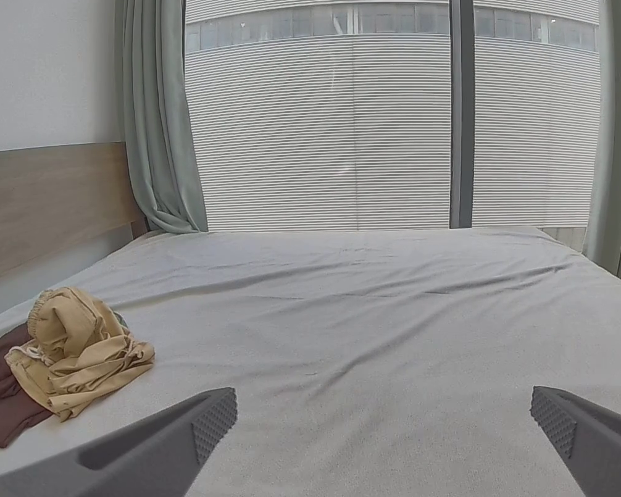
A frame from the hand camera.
[request] Quick one: the spot at pixel (552, 254) nearer the lens than the spot at pixel (281, 405)? Return JSON.
[reply] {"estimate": false}
[request] How far back from the lens is the spot at pixel (300, 222)? Use cm. Return JSON.
[reply] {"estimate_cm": 165.1}
[request] Could you tell me how far apart the spot at pixel (281, 405) and the spot at pixel (220, 257) really are? Use cm. Return JSON.
[reply] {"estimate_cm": 82.6}
[request] Of the two, the spot at pixel (303, 283) and the spot at pixel (220, 257), which is closest to the camera? Return JSON.
[reply] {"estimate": "spot at pixel (303, 283)"}
[request] how far away is the spot at pixel (441, 119) from the camera in this shot
Use cm. Return JSON.
[reply] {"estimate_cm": 138.5}
[request] So how far away from us is the spot at pixel (551, 75) in this picture? Use cm. Return JSON.
[reply] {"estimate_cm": 110.7}
